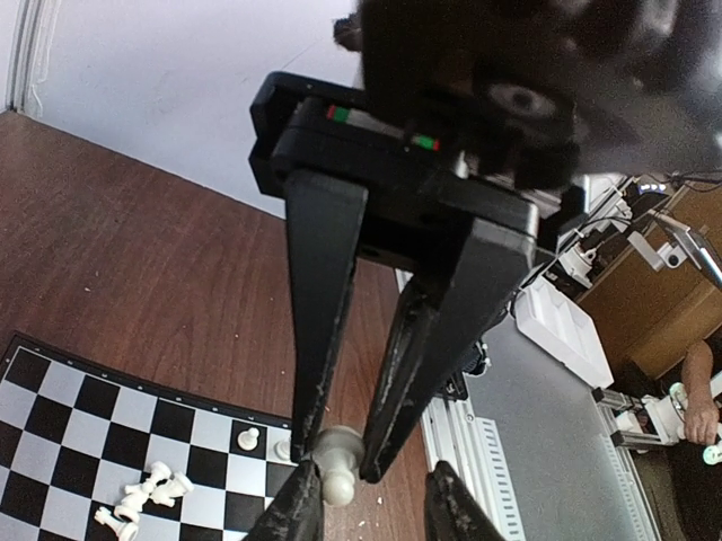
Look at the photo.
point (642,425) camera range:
29.3 inches
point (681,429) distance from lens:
27.5 inches
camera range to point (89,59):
15.9 inches
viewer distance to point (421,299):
4.8 inches
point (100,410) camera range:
8.9 inches
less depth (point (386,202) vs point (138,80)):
point (386,202)
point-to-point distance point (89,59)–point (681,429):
57.3 inches
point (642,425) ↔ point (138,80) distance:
49.7 inches
